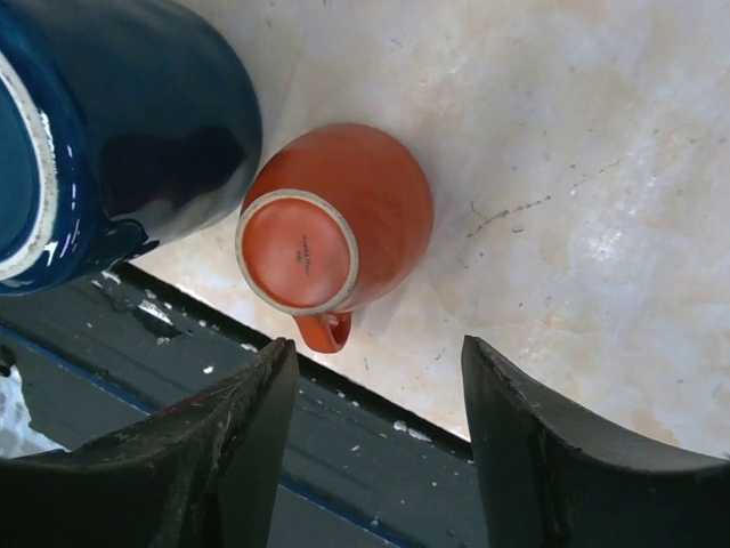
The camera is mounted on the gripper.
How far does the camera sit from the point at column 248, row 349 in centimetres? No need to be exact.
The camera is 23 cm from the point at column 248, row 349.
From the camera, how far is the point at column 248, row 136 in centimetres? No need to be exact.
The point at column 248, row 136 sits about 18 cm away.
Who is nearer to the camera, the point at column 308, row 258 or the point at column 370, row 380?
The point at column 308, row 258 is the nearer one.
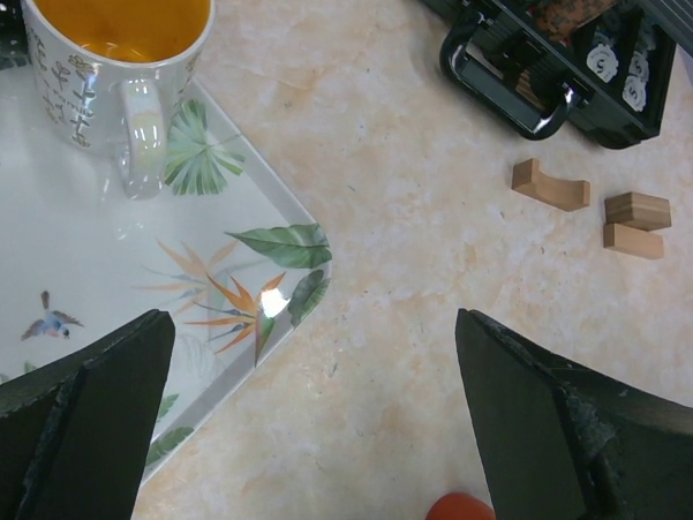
How far does the camera sit from the point at column 502, row 260 in centimetres? No need to be exact.
The camera is 47 cm from the point at column 502, row 260.
From the camera, how far is the point at column 541, row 479 in centimetres? No need to be exact.
The point at column 541, row 479 sits about 10 cm away.
Who is nearer to the camera, the point at column 46, row 230 or the point at column 264, row 378?
The point at column 46, row 230 is the nearer one.
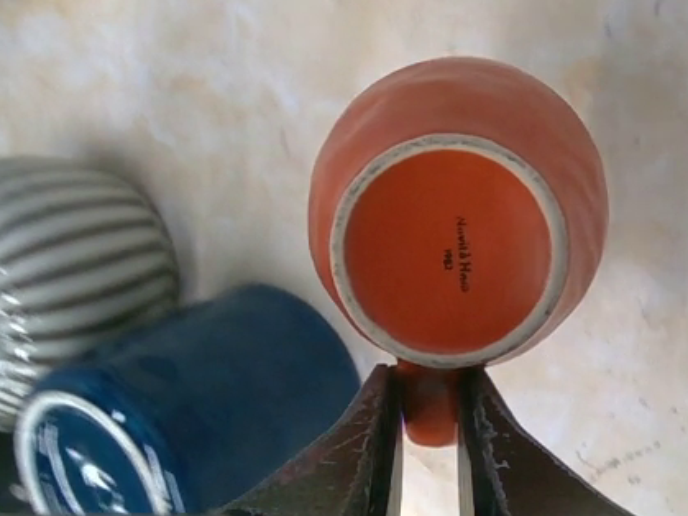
How far does the camera sit from the point at column 678, row 464 in centimetres? No need to be exact.
The camera is 20 cm from the point at column 678, row 464.
From the camera, how far is the point at column 578, row 78 in centimetres? No need to be exact.
The point at column 578, row 78 sits about 19 cm away.
Who is nearer to the camera, the point at column 531, row 431 or the point at column 527, row 97?
The point at column 527, row 97 is the nearer one.
